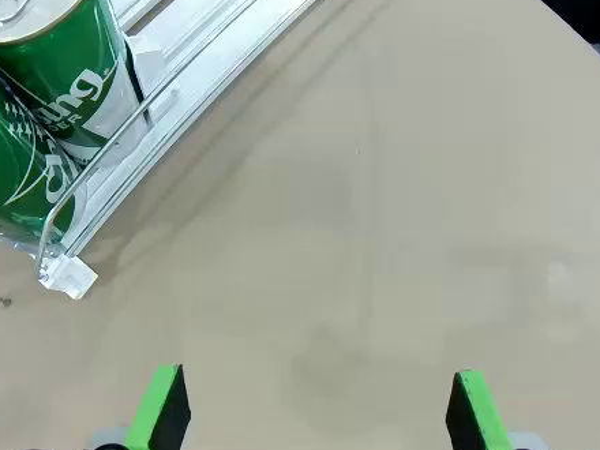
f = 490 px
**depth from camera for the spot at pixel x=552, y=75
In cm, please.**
approx. 31.5 centimeters

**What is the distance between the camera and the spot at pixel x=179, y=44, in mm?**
approx. 278 millimeters

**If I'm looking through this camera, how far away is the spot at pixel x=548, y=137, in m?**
approx. 0.304 meters

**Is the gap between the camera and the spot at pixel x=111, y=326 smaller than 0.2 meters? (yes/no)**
no

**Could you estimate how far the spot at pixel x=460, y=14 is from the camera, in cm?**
approx. 31.3 centimeters

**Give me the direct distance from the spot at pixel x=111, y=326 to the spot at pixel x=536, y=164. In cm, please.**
approx. 28.1 centimeters

